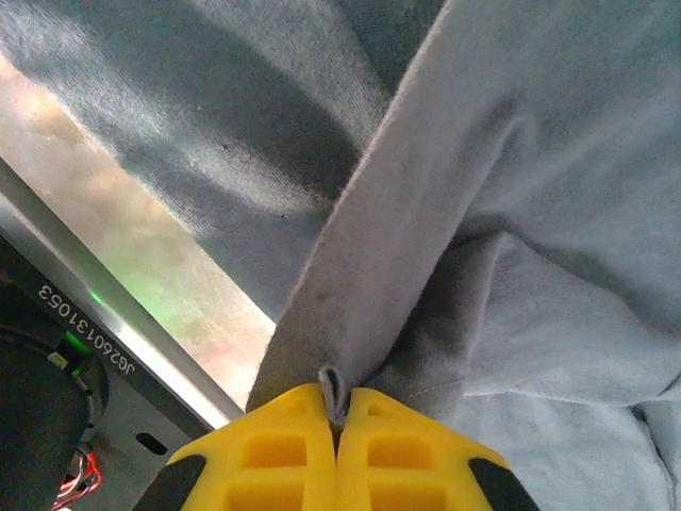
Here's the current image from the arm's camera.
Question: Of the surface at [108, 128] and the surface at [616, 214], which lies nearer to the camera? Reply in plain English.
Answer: The surface at [108, 128] is the nearer one.

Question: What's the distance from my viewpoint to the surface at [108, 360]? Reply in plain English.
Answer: Somewhere near 14.9 cm.

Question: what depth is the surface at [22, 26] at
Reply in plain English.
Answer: It's roughly 9.5 cm from the lens.

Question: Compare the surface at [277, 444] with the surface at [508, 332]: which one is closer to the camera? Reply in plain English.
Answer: The surface at [277, 444] sits closer.

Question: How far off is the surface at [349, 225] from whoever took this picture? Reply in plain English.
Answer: It's 10.0 cm away.

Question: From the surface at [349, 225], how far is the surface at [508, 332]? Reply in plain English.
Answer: ~7.7 cm

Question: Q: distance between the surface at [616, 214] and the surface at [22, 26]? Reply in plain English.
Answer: Estimated: 17.1 cm.

